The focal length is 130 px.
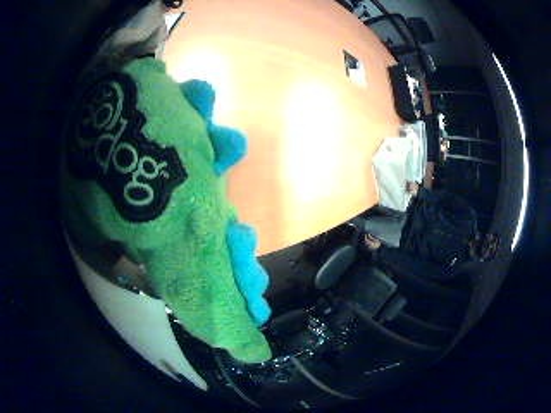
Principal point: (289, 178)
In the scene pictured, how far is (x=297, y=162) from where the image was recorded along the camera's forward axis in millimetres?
355

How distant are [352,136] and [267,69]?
14.74 inches

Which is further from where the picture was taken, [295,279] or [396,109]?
[295,279]

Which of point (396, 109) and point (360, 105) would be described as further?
point (396, 109)

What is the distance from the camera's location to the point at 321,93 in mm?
363

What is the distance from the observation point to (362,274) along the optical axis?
1003 mm

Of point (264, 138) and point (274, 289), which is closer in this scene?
point (264, 138)

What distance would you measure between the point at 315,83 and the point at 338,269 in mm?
1378

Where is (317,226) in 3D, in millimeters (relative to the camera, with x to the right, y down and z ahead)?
(94, 179, 430)

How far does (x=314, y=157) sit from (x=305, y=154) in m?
0.03

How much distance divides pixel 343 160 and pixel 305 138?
0.18 m

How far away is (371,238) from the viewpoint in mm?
725

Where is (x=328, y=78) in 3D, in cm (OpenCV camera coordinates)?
(12.8, -33.7, 36.8)

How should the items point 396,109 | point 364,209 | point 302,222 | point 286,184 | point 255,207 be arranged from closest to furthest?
point 255,207 → point 286,184 → point 302,222 → point 364,209 → point 396,109

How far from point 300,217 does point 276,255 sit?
46.08 inches

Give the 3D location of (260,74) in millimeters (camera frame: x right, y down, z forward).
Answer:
(-77, -254, 267)

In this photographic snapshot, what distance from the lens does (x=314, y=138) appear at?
37.2cm

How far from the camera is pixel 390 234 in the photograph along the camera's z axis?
61.9 centimetres

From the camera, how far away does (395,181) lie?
0.48 meters

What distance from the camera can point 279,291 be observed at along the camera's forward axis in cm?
138.2

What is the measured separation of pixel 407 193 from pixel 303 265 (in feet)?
4.98

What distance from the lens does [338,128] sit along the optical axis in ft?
1.37

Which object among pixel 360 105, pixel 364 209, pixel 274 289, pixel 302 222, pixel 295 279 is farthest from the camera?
pixel 295 279
